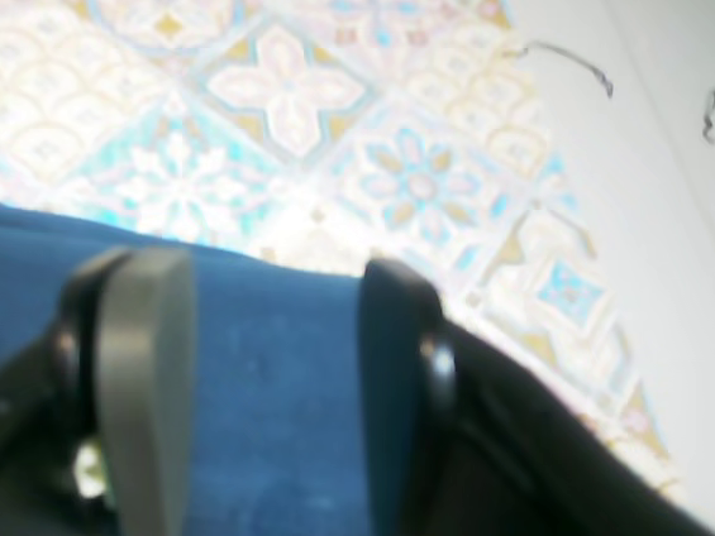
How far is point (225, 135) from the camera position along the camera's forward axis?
13.72 inches

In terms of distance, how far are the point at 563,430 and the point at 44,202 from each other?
27.9cm

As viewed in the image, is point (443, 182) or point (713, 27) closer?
point (443, 182)

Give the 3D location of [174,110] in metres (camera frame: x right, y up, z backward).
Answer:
(-0.093, 0.078, -0.347)

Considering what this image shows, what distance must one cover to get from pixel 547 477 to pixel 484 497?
0.011 meters

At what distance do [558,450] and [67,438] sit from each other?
0.058 meters

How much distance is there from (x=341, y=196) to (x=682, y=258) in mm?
186

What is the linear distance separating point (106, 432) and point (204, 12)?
1.151ft

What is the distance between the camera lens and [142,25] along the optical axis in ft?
1.220

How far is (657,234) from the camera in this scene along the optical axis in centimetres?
39.7

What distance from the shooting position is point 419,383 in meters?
0.087

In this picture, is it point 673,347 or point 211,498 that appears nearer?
point 211,498

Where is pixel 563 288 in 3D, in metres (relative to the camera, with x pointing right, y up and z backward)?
(0.099, -0.012, -0.358)

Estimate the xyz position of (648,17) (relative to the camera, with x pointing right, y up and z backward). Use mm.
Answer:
(187, 161, -503)

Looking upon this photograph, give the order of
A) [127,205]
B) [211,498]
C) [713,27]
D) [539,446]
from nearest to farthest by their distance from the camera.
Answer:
[539,446] < [211,498] < [127,205] < [713,27]

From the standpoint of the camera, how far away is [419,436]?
8.7 cm

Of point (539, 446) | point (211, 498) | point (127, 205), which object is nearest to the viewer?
point (539, 446)

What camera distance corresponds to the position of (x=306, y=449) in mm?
237

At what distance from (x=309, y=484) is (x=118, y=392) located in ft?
0.527

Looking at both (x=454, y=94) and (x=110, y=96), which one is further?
(x=454, y=94)

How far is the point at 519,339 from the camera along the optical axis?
1.097 feet

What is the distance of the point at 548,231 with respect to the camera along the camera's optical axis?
37.5cm

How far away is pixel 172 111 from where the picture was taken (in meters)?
0.347
